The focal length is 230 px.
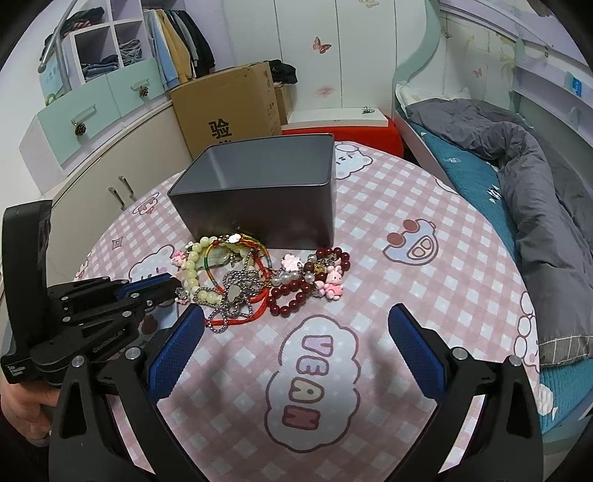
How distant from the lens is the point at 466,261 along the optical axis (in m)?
0.167

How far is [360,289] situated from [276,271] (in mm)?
70

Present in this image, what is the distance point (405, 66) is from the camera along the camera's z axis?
1092mm

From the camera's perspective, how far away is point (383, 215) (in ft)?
0.716

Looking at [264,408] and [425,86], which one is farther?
[425,86]

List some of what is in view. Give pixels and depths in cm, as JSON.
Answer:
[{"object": "tablecloth", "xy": [408, 207], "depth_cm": 22.1}]

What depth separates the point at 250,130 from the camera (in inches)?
38.08

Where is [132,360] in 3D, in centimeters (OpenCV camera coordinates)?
(-5.6, 4.1, 5.6)

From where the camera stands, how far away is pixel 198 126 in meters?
0.942

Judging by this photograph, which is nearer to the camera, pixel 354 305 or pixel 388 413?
pixel 388 413

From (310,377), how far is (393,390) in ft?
0.184

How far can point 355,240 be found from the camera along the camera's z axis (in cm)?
20.3

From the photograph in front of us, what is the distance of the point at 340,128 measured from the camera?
1.247 metres

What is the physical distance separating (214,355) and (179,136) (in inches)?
45.75

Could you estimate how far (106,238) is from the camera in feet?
0.877

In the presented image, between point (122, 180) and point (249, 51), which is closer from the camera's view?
point (122, 180)

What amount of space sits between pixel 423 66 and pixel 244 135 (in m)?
1.342

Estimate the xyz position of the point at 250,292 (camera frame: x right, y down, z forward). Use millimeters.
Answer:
(-37, 41, 181)
